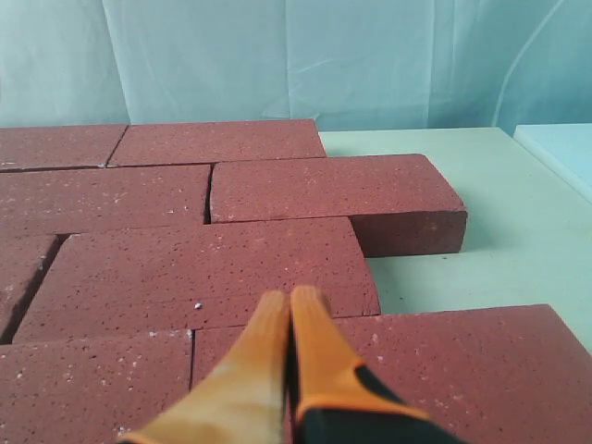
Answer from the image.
Depth-wise, the bricks at <203, 264> or point <251, 56>: which comes first?
The bricks at <203, 264>.
Guess how far point <66, 121> is from the lens. In inches, please.
Approximately 27.6 inches.
Going by depth from the camera, is point <433, 188> the nearer one relative to point <273, 289>? (yes/no)
No.
What depth would a depth sensor at the camera report for point <96, 32>? In inches, please.
Approximately 25.1 inches.
